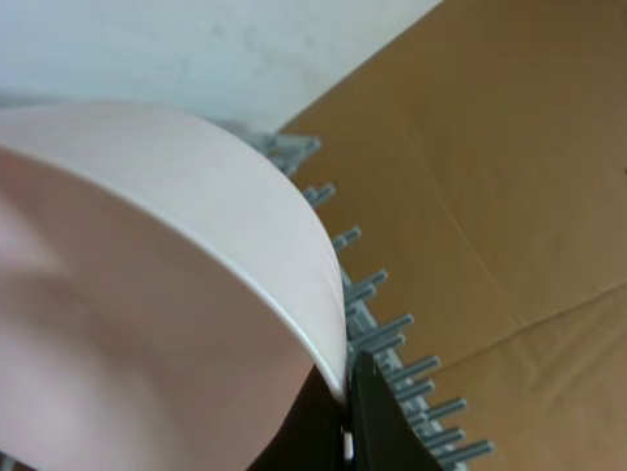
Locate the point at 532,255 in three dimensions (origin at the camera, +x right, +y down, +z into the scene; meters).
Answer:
(0.273, 0.025, 0.512)

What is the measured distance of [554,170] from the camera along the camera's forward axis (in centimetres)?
48.4

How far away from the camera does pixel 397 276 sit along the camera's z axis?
0.577 metres

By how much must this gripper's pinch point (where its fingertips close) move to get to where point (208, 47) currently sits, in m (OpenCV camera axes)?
(-0.087, -0.182, 0.241)

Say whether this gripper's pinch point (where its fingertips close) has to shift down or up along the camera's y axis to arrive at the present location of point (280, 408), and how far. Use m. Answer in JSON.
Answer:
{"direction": "down", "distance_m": 0.022}

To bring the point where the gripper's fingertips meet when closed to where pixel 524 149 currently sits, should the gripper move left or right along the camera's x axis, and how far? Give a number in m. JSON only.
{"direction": "right", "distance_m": 0.248}

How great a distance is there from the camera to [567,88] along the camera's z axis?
0.463 metres

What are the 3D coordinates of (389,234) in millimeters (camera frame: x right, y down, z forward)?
(104, -1, 570)

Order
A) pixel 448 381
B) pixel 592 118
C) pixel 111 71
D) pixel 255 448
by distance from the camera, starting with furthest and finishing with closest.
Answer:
pixel 448 381, pixel 592 118, pixel 111 71, pixel 255 448

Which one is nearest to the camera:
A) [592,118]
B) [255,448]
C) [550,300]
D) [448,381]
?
[255,448]

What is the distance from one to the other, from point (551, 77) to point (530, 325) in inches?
11.90

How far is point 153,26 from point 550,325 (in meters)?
0.534

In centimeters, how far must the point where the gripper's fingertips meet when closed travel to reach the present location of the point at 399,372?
38.5

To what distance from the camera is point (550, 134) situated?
1.570 feet

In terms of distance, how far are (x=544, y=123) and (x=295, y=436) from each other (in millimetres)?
524

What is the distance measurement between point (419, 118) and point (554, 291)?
0.274 meters

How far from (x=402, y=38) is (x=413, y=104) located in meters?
0.080

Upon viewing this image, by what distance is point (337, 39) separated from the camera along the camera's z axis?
45.1cm

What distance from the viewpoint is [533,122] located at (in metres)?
0.482

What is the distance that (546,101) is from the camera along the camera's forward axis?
47.3cm

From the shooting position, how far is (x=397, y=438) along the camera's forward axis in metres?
0.058

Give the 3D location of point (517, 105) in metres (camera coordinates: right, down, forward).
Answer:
(0.242, -0.154, 0.485)

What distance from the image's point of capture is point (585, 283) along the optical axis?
0.497 m

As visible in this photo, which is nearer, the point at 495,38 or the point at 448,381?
the point at 495,38

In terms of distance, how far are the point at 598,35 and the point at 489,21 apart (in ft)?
0.388

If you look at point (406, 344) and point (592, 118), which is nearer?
point (592, 118)

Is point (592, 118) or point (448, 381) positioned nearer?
point (592, 118)
